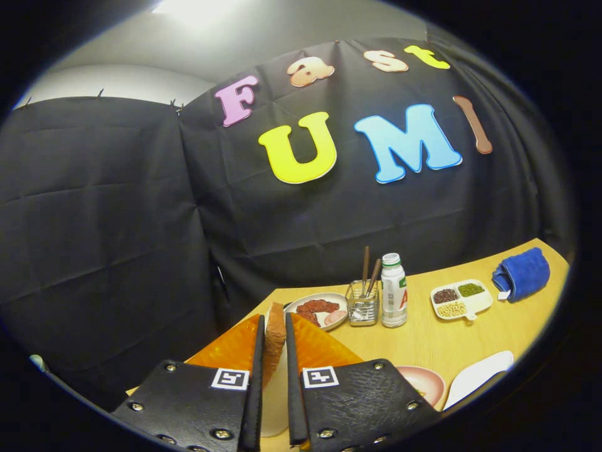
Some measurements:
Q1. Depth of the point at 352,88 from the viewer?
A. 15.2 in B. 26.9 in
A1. B

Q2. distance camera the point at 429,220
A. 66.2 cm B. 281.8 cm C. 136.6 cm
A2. A

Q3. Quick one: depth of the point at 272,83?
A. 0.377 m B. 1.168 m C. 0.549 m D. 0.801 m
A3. D

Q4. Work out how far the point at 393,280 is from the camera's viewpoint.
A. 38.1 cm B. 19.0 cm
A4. A

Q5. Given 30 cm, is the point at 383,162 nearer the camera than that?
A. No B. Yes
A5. A

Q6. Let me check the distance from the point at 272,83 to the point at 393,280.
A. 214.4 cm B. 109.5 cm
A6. B

